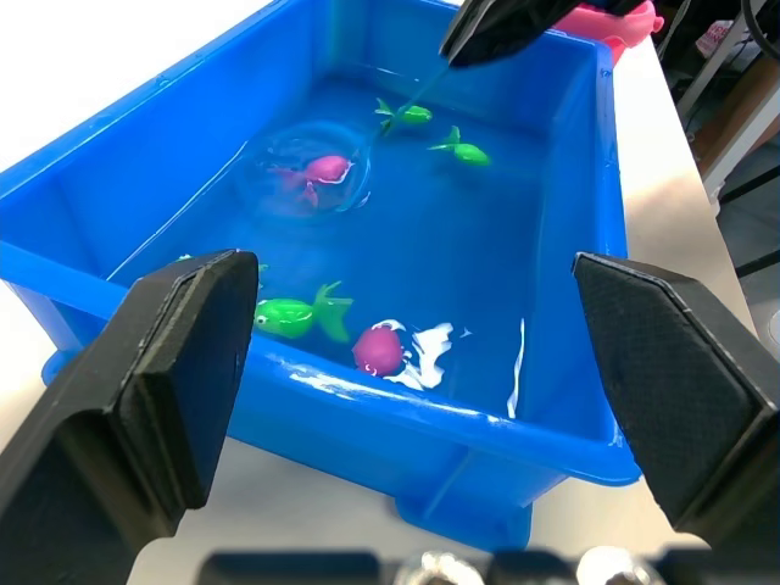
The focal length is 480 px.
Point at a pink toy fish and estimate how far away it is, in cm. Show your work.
Location: (378, 352)
Opposite edges: (354, 358), (400, 345)
Span in pixels = √((400 − 354)² + (358 − 345)²) = 48 px
Real span ≈ 1.9 cm
Depth = focal length × real span ÷ span in pixels = 480 × 1.9 ÷ 48 = 19.0 cm
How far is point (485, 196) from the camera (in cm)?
28.4
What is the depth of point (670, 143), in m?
0.41
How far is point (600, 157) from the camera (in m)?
0.21
